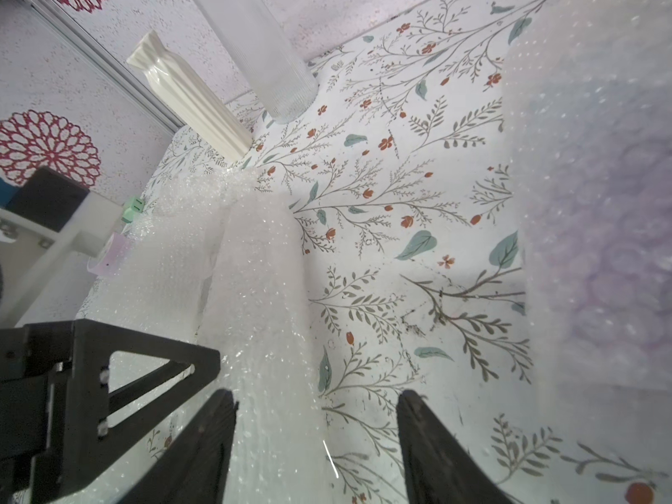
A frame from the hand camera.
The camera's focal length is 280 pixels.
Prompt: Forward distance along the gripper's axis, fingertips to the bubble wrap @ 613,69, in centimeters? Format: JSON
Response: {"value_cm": 9.3}

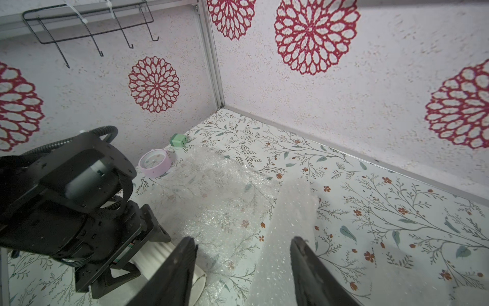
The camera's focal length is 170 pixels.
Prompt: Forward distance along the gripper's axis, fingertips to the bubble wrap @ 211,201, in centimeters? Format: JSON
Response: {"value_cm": 26.8}

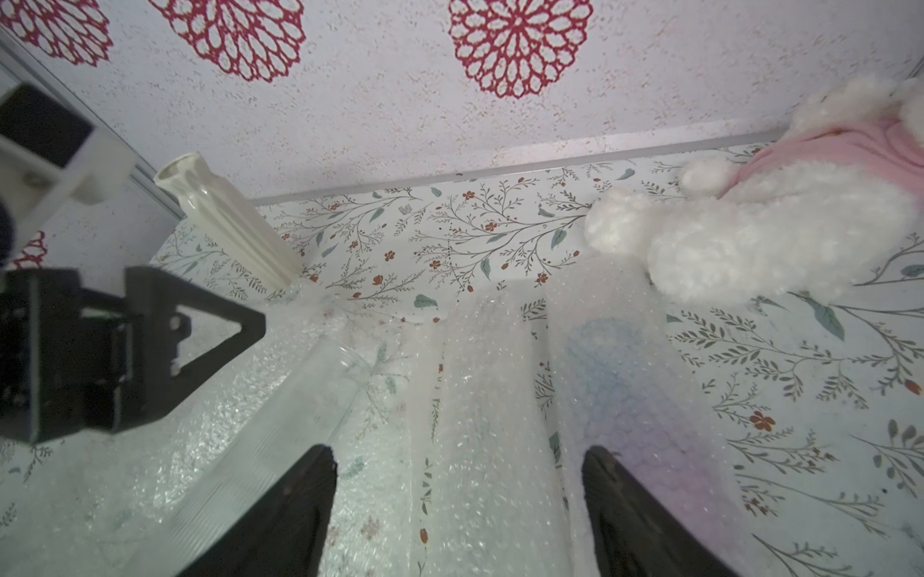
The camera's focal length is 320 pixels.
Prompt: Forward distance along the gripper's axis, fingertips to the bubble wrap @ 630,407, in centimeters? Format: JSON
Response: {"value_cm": 8.7}

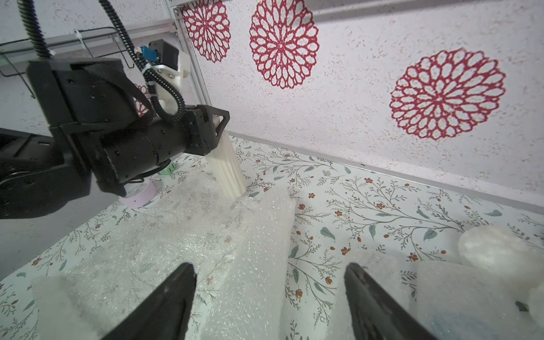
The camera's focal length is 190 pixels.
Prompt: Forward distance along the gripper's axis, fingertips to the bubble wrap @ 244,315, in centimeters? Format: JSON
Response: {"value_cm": 7.0}

